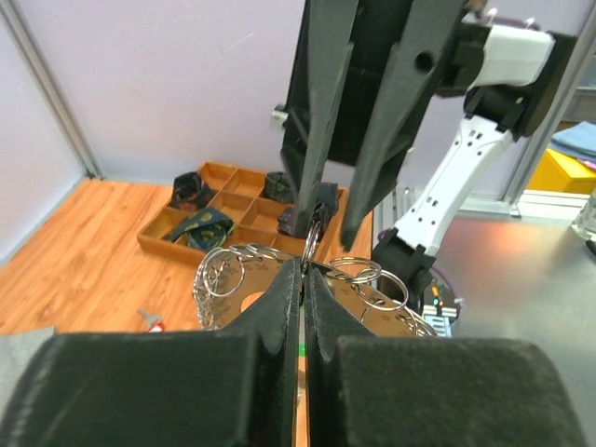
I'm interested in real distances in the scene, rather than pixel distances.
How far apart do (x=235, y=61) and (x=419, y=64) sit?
2.092ft

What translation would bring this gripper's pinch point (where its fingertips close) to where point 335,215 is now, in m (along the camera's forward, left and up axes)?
(0.577, -0.064, 0.041)

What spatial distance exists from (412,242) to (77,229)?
2.255ft

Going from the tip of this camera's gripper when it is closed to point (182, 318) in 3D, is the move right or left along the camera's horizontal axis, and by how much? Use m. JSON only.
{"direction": "left", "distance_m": 0.203}

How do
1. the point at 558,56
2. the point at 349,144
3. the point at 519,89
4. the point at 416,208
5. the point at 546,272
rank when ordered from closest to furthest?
the point at 349,144, the point at 558,56, the point at 519,89, the point at 416,208, the point at 546,272

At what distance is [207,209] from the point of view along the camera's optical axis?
27.78 inches

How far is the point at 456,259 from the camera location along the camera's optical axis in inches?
27.43

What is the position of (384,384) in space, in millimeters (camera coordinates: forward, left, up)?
(32, -7, -14)

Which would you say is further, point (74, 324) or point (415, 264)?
point (74, 324)

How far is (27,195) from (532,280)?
3.378ft

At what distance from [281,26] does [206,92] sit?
21.2 cm

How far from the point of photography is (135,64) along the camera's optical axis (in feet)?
2.407

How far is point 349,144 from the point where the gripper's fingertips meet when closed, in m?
0.080

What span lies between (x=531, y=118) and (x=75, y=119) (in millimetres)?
920

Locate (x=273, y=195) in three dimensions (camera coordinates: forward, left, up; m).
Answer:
(0.752, 0.063, 0.065)

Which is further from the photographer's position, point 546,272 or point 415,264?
point 546,272

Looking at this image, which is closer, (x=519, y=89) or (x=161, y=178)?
(x=519, y=89)

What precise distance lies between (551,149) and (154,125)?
1181 millimetres

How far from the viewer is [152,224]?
72.2cm

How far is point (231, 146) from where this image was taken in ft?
2.754

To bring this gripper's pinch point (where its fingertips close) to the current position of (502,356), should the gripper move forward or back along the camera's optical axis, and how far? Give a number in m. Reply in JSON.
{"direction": "back", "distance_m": 0.116}

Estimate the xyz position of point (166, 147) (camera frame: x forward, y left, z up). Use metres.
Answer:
(0.867, 0.329, 0.189)

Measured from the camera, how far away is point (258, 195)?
759 millimetres

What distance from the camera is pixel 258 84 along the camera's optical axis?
2.381 feet

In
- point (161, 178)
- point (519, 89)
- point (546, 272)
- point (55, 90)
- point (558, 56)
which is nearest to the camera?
point (558, 56)

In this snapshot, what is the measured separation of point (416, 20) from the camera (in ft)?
0.463

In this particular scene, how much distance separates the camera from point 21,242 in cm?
74.9
